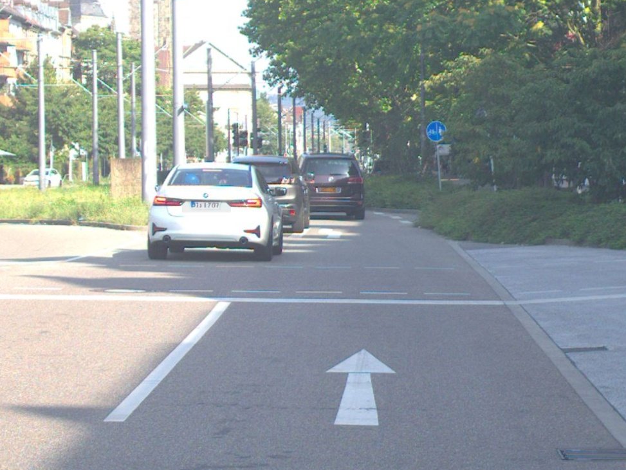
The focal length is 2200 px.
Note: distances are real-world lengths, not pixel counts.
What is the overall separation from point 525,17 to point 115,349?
48724 mm

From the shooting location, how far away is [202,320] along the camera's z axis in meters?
20.0

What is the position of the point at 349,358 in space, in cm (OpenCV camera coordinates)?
(27, 92, 1654)

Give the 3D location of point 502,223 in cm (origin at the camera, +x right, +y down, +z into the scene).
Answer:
(349, -22, 4043)

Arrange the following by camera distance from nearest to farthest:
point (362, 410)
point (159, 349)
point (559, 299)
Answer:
point (362, 410) → point (159, 349) → point (559, 299)

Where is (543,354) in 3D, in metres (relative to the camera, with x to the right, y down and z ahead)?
(1.80, 0.93, 17.22)

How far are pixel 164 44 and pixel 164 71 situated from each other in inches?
24.3

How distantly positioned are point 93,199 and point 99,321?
36.3m

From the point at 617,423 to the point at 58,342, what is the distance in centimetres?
611

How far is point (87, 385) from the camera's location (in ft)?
48.2

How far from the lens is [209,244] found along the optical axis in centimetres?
3235

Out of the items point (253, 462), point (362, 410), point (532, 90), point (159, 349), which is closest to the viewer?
point (253, 462)

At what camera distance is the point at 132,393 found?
563 inches

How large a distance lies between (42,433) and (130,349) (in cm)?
497

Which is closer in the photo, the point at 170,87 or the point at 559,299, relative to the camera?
the point at 559,299

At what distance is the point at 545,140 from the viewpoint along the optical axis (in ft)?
132

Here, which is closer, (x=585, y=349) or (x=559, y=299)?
(x=585, y=349)

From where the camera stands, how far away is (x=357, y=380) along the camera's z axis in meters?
15.1

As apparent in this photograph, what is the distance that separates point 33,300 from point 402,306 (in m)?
3.71

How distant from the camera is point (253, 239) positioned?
31.4 metres

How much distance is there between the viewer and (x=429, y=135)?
6814cm

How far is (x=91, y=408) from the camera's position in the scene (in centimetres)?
1339

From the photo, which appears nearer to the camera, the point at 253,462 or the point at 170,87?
the point at 253,462
